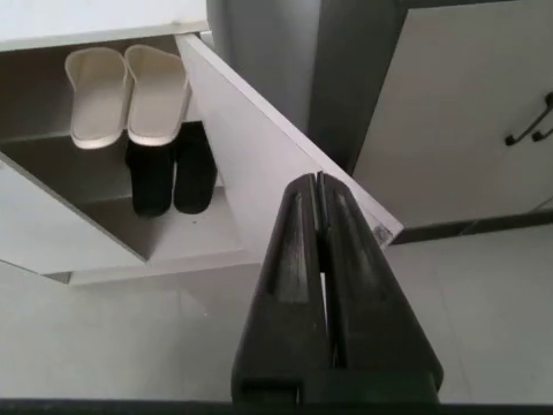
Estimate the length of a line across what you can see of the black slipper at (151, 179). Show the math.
Actual span ≈ 8.2 cm
Opposite edges: (131, 179), (172, 179)
Span in the image = 172 − 131 = 41 px
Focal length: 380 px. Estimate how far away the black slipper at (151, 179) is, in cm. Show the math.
Distance = focal length × actual span / span in the image = 380 × 8.2 / 41 = 76.0 cm
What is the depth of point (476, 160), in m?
0.708
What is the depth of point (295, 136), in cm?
31.2
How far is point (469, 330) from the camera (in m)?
1.106
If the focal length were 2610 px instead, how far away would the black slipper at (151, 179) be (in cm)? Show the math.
Distance = focal length × actual span / span in the image = 2610 × 8.2 / 41 = 522.0 cm
